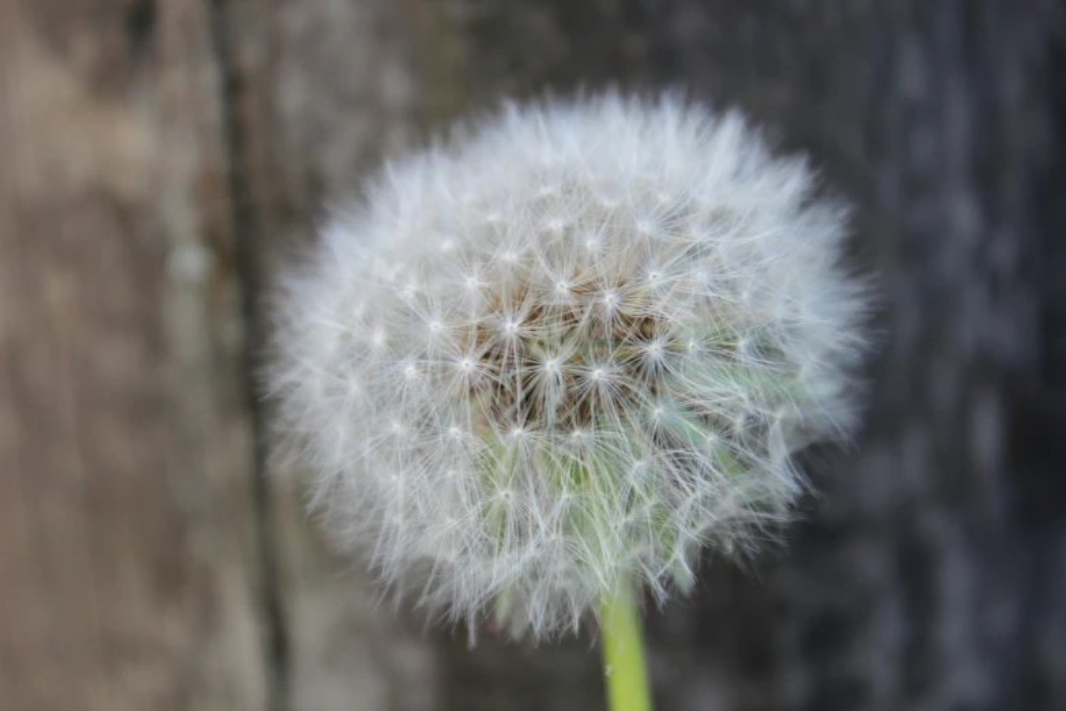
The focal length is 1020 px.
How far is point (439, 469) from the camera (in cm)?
8.0
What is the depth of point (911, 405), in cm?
11.1
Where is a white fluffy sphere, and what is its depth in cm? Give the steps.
Location: (568, 356)
Endpoints: (315, 466), (842, 233)
Apparent size = √((842 − 315)² + (466 − 233)²) = 576 px
Physical size ≈ 4.6 cm
Distance = focal length × physical size / apparent size = 1020 × 4.6 / 576 = 8.1 cm
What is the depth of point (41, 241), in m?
0.106
